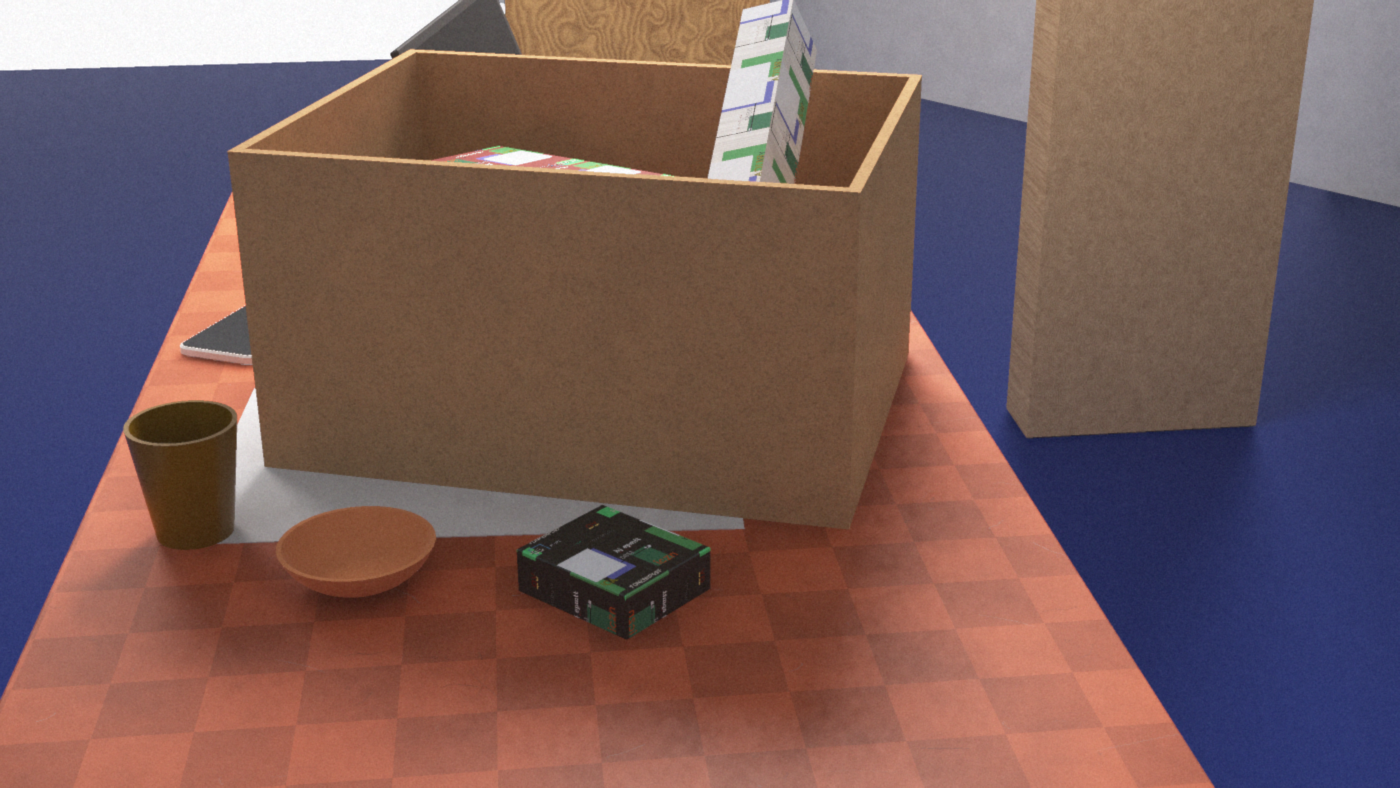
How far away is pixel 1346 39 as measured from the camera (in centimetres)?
416.2

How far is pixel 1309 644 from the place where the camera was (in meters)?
2.369

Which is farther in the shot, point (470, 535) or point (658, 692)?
point (470, 535)

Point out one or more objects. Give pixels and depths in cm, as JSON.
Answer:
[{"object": "bowl", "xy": [356, 550], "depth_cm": 105.5}]

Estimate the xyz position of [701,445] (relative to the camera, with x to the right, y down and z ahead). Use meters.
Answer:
(0.001, 0.032, 1.088)

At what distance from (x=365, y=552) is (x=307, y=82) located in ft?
15.072

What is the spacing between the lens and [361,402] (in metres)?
1.134

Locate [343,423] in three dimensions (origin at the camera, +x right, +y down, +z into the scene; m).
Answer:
(-0.236, 0.020, 1.144)

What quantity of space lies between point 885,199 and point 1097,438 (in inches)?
77.04

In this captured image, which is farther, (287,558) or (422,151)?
(422,151)

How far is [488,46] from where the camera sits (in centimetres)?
167.3

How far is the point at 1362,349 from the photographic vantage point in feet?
10.978

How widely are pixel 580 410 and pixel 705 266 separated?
132 mm

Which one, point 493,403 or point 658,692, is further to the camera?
point 493,403

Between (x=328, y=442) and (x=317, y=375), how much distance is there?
0.158 feet

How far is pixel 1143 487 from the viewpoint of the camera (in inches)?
110.54

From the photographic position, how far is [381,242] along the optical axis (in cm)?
108.4

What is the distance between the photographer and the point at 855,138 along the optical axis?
1.288 meters
